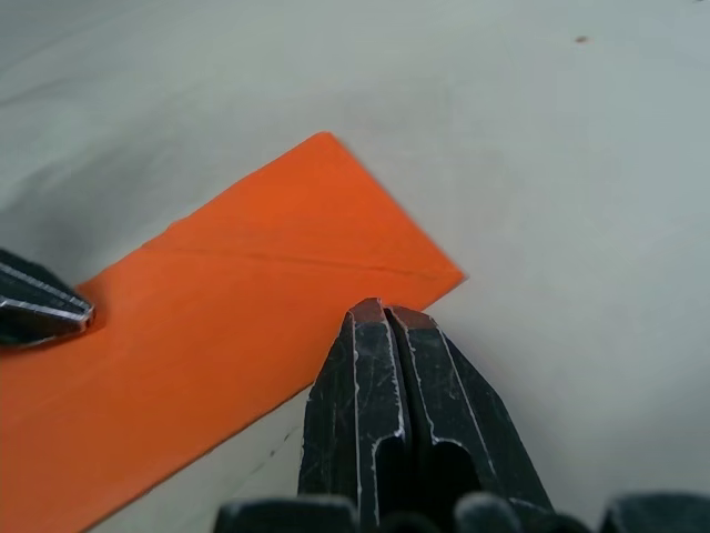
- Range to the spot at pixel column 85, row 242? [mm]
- roughly 145 mm
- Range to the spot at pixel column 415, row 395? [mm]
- roughly 65 mm
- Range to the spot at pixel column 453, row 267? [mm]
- roughly 114 mm
